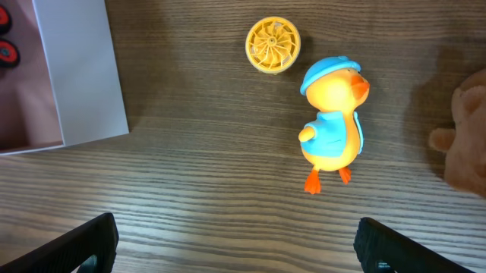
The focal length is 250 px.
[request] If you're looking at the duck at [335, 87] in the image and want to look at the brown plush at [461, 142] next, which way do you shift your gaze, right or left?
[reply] right
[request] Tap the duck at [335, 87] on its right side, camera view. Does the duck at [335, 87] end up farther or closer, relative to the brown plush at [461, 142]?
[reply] farther
